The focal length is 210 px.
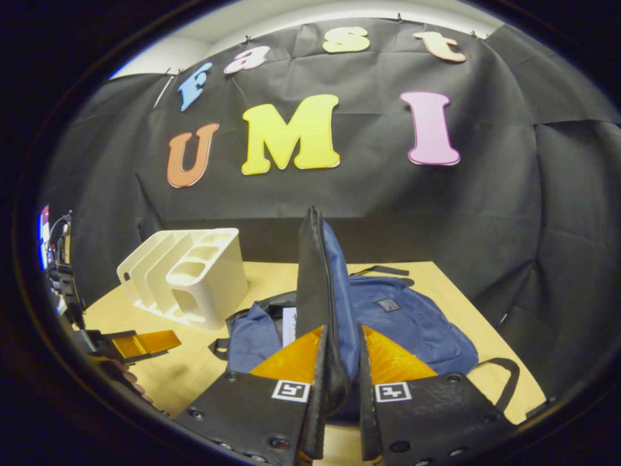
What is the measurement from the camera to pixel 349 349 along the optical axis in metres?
0.105

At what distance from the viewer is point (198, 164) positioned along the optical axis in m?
0.762

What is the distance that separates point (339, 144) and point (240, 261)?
0.477m

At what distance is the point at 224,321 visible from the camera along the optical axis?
0.401 meters

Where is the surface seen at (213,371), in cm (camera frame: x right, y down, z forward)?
(-18.1, 25.6, 25.6)

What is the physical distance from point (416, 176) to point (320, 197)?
29.5cm

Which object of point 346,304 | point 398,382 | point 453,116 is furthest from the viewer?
point 453,116

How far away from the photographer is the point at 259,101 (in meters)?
0.655

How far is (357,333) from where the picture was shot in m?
0.117

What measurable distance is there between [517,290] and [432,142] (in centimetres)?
65.6

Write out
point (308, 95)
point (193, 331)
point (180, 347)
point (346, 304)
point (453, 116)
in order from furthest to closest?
point (308, 95) → point (453, 116) → point (193, 331) → point (180, 347) → point (346, 304)

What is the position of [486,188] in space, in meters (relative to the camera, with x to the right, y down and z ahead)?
(0.524, -0.175, 0.474)

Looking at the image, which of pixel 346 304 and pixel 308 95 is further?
pixel 308 95

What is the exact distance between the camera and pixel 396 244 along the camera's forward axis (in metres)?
0.637

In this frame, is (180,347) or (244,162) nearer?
(180,347)

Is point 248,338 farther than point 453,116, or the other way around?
point 453,116

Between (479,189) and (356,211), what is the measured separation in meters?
0.400

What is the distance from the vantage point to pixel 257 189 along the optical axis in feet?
2.291

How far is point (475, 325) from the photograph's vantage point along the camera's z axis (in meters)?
0.294

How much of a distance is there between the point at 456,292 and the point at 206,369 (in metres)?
0.603

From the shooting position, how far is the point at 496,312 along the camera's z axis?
519mm

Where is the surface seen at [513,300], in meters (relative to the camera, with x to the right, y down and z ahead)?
(0.742, 0.266, 0.470)

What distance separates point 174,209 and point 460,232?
114.7 centimetres
